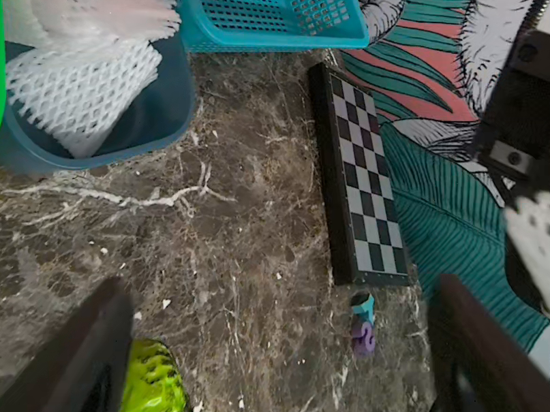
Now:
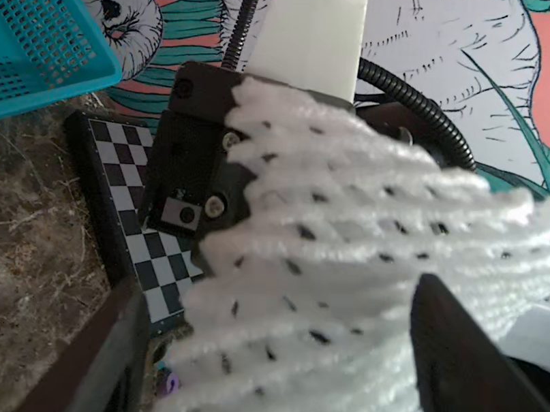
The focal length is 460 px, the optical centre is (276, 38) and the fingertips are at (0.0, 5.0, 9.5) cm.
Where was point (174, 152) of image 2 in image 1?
[513, 104]
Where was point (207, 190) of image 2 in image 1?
out of view
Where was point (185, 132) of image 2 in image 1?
[526, 89]
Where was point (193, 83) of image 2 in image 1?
[537, 49]
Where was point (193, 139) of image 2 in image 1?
[533, 96]
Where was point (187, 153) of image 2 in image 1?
[526, 108]
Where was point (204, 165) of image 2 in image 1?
[544, 121]
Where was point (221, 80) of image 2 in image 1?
out of view
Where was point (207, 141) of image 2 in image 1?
[548, 101]
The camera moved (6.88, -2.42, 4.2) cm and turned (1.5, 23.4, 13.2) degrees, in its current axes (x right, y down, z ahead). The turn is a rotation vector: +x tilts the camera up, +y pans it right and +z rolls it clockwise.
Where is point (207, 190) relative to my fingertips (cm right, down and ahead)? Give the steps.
Same point in image 1: out of view, so can't triangulate
Estimated depth ≈ 18.2 cm
Right of the camera ≈ -2.7 cm
Down from the camera ≈ 5.6 cm
Offset = (right, down, depth) - fingertips = (-2.7, 5.6, 18.2) - (0.0, 5.0, 9.5) = (-2.7, 0.6, 8.7) cm
Would the fingertips close on that exact spot? no
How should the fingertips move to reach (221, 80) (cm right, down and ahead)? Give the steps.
Same point in image 1: out of view, so can't triangulate
Estimated depth ≈ 18.1 cm
Right of the camera = (x - centre x) · depth / focal length = (221 - 276) · 18.1 / 460 = -2.2 cm
Down from the camera = (y - centre y) · depth / focal length = (80 - 38) · 18.1 / 460 = 1.7 cm
Offset = (right, down, depth) - fingertips = (-2.2, 1.7, 18.1) - (0.0, 5.0, 9.5) = (-2.2, -3.3, 8.6) cm
Would the fingertips close on that exact spot? no
